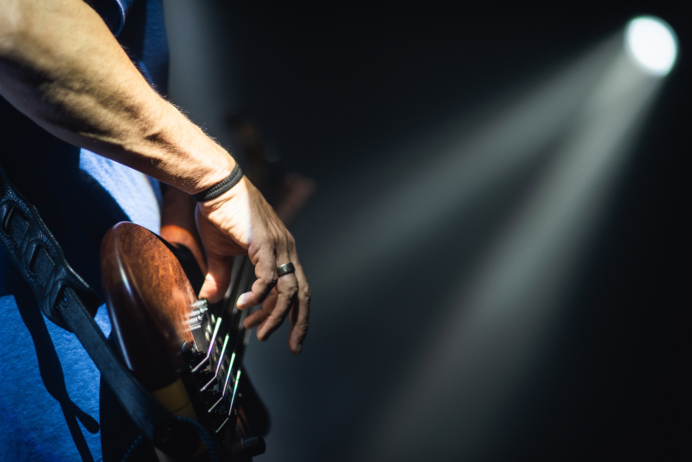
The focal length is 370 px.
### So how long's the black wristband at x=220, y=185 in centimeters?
6.0

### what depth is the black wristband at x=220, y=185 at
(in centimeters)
41.2

